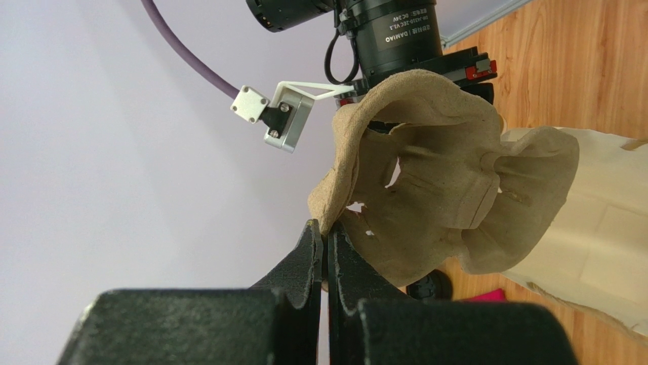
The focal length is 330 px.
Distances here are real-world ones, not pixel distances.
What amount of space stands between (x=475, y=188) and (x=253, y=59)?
2.267 ft

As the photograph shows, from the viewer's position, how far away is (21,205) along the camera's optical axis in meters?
0.574

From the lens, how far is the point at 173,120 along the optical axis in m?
0.671

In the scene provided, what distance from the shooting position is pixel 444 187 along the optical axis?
16.1cm

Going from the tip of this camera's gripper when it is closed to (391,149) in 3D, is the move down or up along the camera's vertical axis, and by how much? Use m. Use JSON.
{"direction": "up", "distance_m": 0.037}

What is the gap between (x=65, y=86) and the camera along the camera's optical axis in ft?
1.978

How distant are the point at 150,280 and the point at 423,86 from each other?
0.690 m

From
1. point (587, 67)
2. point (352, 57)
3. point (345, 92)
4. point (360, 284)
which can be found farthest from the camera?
point (352, 57)

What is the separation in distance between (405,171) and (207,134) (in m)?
0.610

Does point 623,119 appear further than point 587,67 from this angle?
No

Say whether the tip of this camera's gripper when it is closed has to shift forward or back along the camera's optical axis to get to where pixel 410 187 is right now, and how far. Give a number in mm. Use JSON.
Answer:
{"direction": "forward", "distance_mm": 21}

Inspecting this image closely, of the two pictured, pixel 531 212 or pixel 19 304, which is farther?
pixel 19 304

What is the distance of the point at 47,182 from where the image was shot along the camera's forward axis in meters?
0.589

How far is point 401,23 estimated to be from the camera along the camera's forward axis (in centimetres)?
20.3

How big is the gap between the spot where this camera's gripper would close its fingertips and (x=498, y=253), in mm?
98

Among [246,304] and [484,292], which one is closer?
[246,304]

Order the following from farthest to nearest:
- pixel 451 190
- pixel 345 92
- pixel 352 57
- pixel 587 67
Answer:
pixel 352 57, pixel 587 67, pixel 345 92, pixel 451 190

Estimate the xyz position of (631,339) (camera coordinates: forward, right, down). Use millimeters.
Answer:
(411, 382, 193)

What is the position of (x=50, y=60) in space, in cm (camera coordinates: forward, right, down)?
(59.5, -50.8, -22.9)

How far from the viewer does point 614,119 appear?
1.564 ft

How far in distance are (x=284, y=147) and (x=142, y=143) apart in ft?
1.786

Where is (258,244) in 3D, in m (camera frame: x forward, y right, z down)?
(0.731, -0.156, 0.130)

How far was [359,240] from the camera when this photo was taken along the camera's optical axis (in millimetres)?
153

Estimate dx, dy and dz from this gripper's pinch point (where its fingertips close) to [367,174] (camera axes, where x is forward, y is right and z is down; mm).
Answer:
(17, 20, -25)

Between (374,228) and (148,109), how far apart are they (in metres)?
0.646

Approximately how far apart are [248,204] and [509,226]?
613 millimetres

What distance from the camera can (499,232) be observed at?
0.179 m
